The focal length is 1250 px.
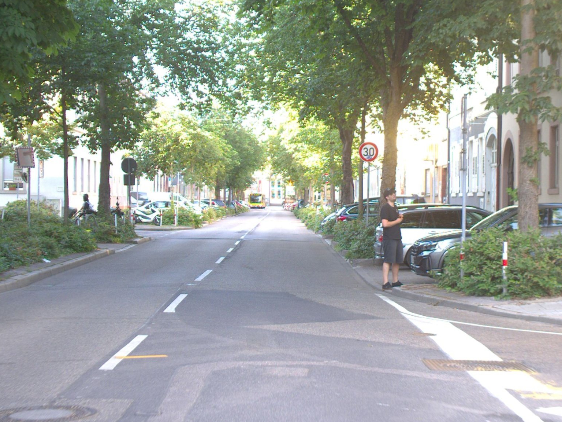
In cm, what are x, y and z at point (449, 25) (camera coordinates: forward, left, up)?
(2483, -333, 364)

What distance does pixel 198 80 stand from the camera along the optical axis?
155 feet

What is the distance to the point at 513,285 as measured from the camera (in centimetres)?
1927

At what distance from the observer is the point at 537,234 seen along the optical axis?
20287 millimetres

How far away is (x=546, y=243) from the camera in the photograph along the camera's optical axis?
20211 millimetres

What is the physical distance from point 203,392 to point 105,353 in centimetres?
281

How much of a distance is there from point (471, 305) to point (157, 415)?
430 inches

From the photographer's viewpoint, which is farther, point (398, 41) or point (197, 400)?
point (398, 41)

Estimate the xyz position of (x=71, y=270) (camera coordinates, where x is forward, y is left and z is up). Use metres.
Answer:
(27.35, 4.57, -1.29)

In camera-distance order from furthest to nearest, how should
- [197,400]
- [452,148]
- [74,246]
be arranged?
[452,148], [74,246], [197,400]

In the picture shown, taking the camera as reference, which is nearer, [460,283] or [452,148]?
[460,283]

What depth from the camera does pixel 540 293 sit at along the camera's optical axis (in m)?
19.1

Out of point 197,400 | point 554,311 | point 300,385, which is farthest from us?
point 554,311

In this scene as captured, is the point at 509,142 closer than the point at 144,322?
No

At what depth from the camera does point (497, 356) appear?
13.1 m

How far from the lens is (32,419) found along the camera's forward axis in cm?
887

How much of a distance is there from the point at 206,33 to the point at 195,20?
3155 millimetres

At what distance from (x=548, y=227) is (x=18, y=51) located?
31.6 ft

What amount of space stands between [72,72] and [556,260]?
23187mm

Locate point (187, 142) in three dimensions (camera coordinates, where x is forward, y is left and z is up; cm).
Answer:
(7099, 530, 383)

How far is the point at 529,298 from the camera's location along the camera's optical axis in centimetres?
1912

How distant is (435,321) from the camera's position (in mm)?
17213

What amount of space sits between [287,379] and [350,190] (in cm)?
4973
